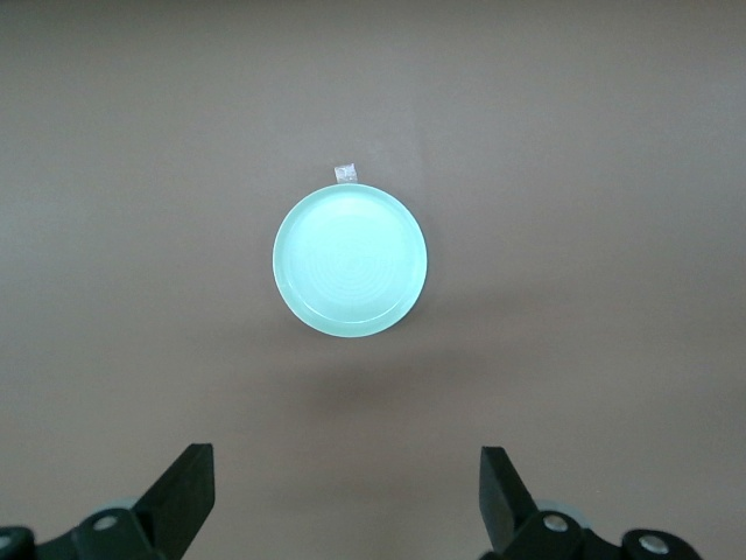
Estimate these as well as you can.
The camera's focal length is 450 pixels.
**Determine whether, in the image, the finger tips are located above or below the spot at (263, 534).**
above

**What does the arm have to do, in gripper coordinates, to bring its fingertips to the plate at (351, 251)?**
0.021 metres left, 0.069 metres up and 0.398 metres forward

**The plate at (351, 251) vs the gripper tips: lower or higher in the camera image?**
higher

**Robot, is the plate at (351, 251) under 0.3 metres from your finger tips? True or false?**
false

